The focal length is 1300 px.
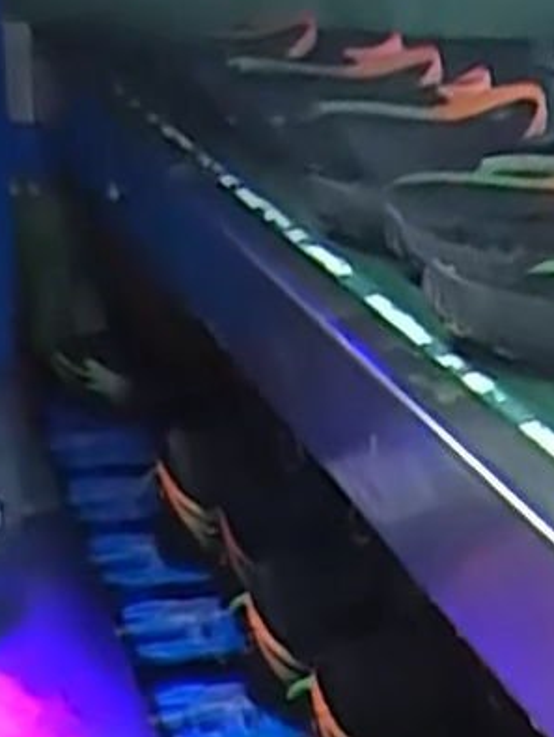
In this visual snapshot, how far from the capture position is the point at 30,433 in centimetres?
171.8

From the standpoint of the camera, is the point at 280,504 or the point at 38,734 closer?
the point at 38,734

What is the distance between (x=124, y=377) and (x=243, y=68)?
40.4 cm

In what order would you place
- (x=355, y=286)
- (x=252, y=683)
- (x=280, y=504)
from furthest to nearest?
1. (x=280, y=504)
2. (x=252, y=683)
3. (x=355, y=286)

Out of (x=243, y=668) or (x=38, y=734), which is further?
(x=243, y=668)

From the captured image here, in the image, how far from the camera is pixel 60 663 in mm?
1058

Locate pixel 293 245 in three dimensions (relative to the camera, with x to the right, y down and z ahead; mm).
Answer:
(11, -78, 848)

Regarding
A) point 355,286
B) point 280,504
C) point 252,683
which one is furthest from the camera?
point 280,504

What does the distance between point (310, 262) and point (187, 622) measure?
481 mm

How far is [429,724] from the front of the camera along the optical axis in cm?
80.3

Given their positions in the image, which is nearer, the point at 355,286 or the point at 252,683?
the point at 355,286

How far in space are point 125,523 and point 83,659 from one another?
329mm

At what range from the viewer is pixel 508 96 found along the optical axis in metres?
1.197

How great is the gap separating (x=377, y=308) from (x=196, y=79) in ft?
1.916

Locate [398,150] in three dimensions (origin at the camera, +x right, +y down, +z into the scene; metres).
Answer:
(0.111, -0.197, 1.206)

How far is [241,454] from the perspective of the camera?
1372mm

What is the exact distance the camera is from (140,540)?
1361 millimetres

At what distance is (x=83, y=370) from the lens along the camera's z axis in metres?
1.591

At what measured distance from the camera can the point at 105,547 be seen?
1349 mm

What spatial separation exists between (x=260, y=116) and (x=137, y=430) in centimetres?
44.3

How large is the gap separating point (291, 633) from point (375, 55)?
67.0 cm

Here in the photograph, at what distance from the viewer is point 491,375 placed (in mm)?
632

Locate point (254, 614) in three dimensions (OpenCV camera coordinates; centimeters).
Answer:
(-1.9, 20.1, 104.3)
